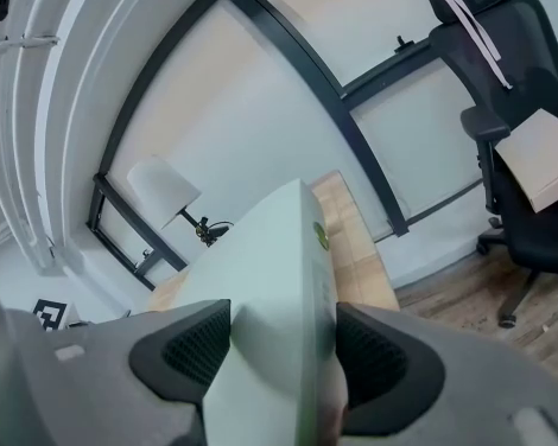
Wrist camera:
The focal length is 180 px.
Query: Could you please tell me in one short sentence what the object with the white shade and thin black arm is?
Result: It appears to be a lamp.
Query: How far is the spot at pixel (368, 68) from me, looking through this camera (cm)? Use a full sentence.
Result: In camera coordinates, the spot at pixel (368, 68) has a depth of 55.4 cm.
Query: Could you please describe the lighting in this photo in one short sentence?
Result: The scene is brightly lit, with the white walls looking pale and washed out.
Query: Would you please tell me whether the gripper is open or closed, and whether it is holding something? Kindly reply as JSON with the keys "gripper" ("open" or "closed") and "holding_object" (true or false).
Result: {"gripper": "closed", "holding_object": true}
Query: Please tell me the depth of the spot at pixel (152, 246) as seen from the camera. (in cm) Use a full sentence.
Result: Looking through the camera, the spot at pixel (152, 246) is about 137.1 cm away.
